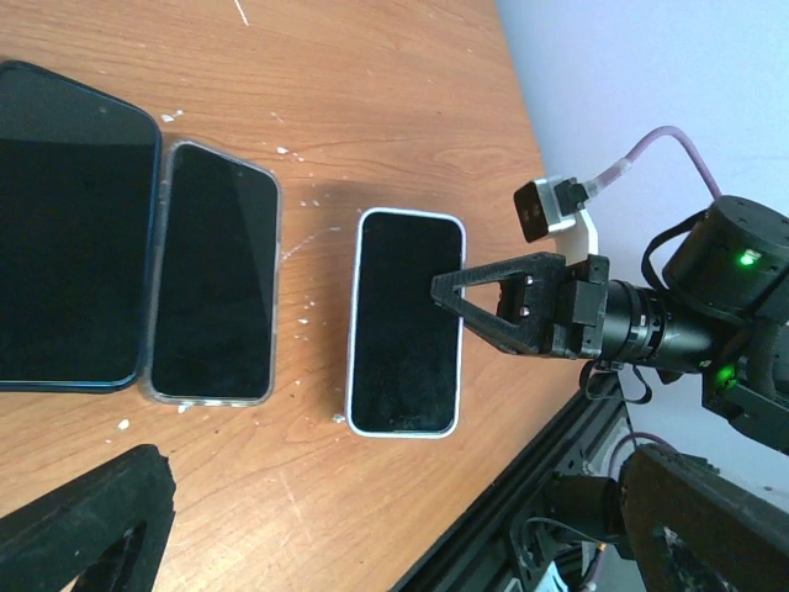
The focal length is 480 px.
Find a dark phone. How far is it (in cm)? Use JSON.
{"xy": [78, 147], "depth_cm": 23.4}
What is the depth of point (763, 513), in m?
0.063
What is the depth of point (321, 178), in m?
0.368
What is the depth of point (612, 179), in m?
0.329
